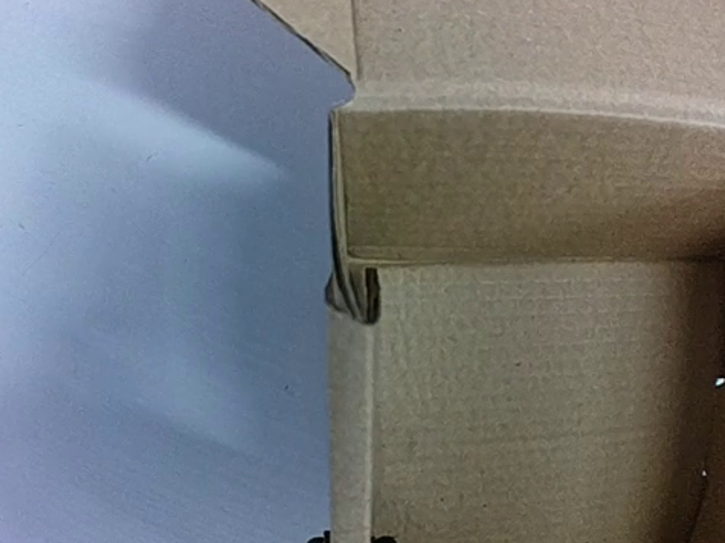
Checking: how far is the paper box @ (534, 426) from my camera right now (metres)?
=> around 0.123m
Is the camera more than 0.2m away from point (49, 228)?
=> no
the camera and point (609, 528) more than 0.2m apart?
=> no
